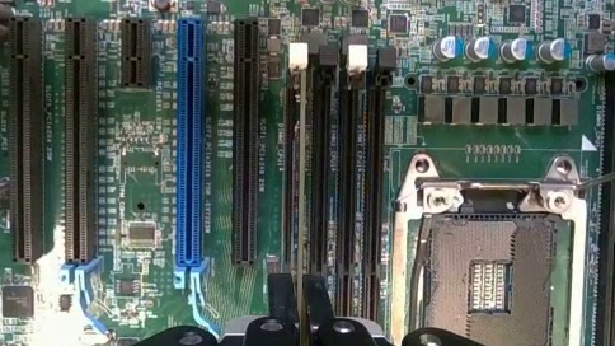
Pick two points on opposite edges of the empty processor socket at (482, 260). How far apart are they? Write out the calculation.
Actual span ≈ 7.6 cm
Opposite edges: (395, 258), (584, 263)
Apparent span = √((584 - 395)² + (263 - 258)²) = 189 px
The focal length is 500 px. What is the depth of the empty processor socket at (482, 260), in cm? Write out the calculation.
Depth = focal length × actual span / apparent span = 500 × 7.6 / 189 = 20.1 cm
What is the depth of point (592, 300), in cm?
19.7
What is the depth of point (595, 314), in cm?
19.7
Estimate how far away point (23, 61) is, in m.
0.180
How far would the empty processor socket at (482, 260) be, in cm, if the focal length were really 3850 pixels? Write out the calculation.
Depth = focal length × actual span / apparent span = 3850 × 7.6 / 189 = 154.8 cm
